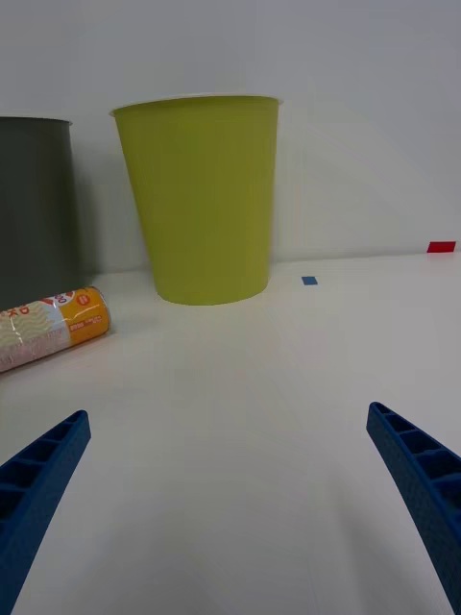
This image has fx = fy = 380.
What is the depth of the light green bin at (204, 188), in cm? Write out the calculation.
Physical span ≈ 22.8 cm
Opposite edges: (195, 97), (195, 304)
Apparent span = 304 - 97 = 207 px
Distance = focal length * physical span / apparent span = 380 * 22.8 / 207 = 41.9 cm
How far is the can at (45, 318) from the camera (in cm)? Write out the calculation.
Physical span ≈ 5.2 cm
Opposite edges: (39, 300), (58, 351)
Apparent span = sqrt((58 - 39)^2 + (351 - 300)^2) = 54 px
Distance = focal length * physical span / apparent span = 380 * 5.2 / 54 = 36.6 cm
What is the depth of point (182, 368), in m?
0.335
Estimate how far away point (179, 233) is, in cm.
43.6
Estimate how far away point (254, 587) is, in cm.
16.2
